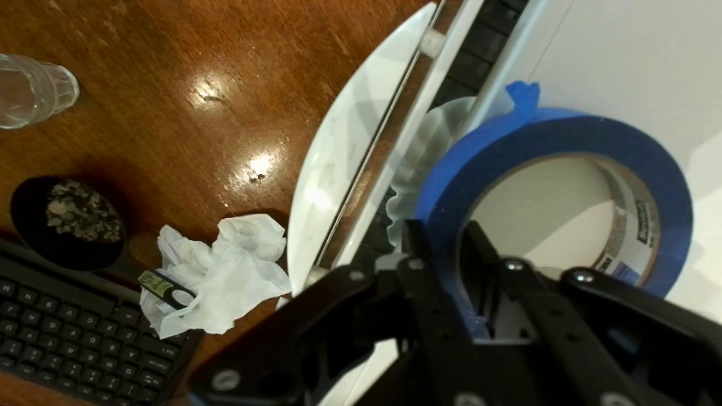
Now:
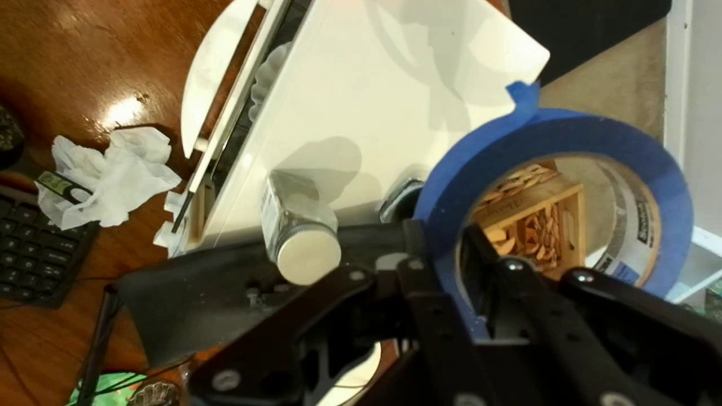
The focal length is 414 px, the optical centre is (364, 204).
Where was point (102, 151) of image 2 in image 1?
[210, 244]
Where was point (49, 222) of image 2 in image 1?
[151, 325]
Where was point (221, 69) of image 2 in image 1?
[354, 161]
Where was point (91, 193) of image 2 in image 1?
[194, 295]
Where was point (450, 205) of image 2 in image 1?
moved
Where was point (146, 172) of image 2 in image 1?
[255, 272]
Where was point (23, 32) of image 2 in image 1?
[134, 111]
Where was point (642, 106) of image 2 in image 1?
out of view
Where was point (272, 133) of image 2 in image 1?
hidden
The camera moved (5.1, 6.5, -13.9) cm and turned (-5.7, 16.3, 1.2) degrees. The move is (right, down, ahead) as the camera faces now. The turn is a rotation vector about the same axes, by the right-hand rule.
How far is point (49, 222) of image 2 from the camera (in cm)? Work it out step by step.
Match in image 1: (151, 325)
Lens distortion: small
Without the rotation = (151, 325) rotated by (5.7, -16.3, -1.2) degrees = (-17, 309)
Shift in y = 309 - 222 = 87 px
Pixels from centre = 309 - 204 = 105 px
Depth = (focal length * move down - pixels from centre * move ahead) / shift = (414 * 6.5 - 105 * (-13.9)) / 87 = (2691 - (-1459.5)) / 87 = 4150.5 / 87 = 47.7 cm
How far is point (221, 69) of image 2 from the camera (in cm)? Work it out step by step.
Match in image 1: (354, 161)
Lens distortion: small
Without the rotation = (354, 161) rotated by (5.7, -16.3, -1.2) degrees = (229, 117)
Shift in y = 117 - 69 = 48 px
Pixels from centre = 117 - 204 = -87 px
Depth = (focal length * move down - pixels from centre * move ahead) / shift = (414 * 6.5 - (-87) * (-13.9)) / 48 = (2691 - 1209.3) / 48 = 1481.7 / 48 = 30.9 cm
